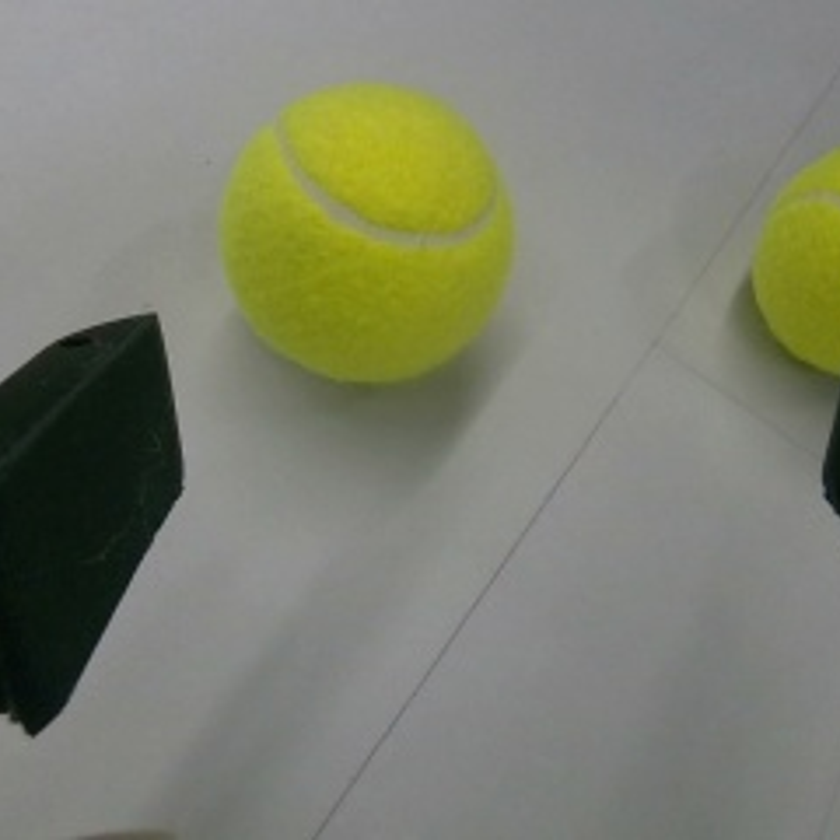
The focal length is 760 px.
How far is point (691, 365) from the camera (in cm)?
22.2
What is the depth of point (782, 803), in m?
0.170
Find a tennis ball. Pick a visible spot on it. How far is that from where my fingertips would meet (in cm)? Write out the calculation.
Where the fingertips would meet: at (488, 387), depth ≈ 10.8 cm
Tennis ball: at (365, 218), depth ≈ 14.6 cm
Forward = object depth - fingertip depth = 14.6 - 10.8 = 3.8 cm
Right of the fingertips ≈ -2.2 cm
Down from the fingertips ≈ -3.4 cm
Total distance = √(forward² + right² + down²) = √(3.8² + (-2.2)² + (-3.4)²) = 5.6 cm
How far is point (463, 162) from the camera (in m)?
0.155
